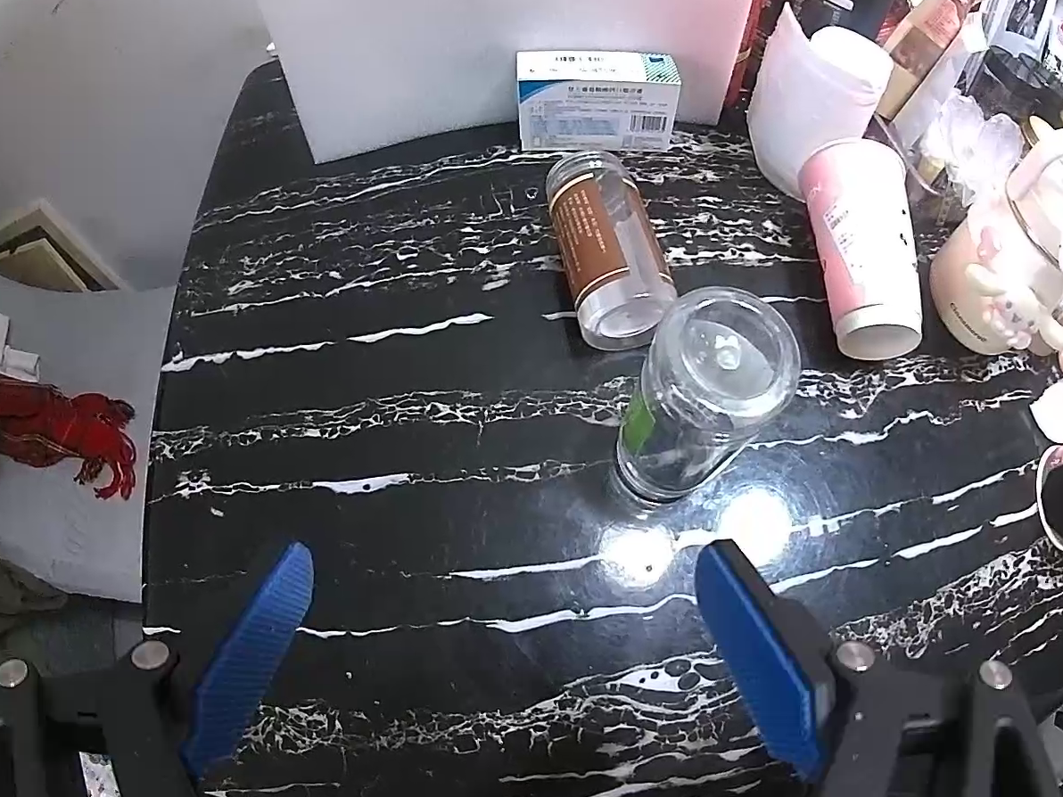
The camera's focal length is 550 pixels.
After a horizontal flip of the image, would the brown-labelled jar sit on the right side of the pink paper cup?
yes
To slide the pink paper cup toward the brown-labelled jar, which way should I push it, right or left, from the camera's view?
left
